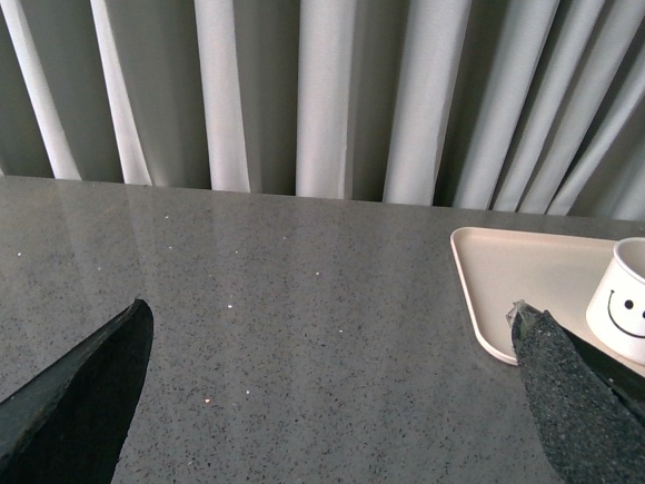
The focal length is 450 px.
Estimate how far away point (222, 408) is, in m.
0.354
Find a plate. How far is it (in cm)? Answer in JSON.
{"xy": [552, 272], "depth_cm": 51.7}
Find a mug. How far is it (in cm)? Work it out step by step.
Pixel: (616, 308)
Edge pixels: (615, 245), (615, 351)
Span in the image = 351 - 245 = 106 px
Physical span ≈ 9.9 cm
Distance = focal length × physical span / span in the image = 450 × 9.9 / 106 = 42.0 cm
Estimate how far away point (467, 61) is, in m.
0.561
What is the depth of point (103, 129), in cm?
67.5
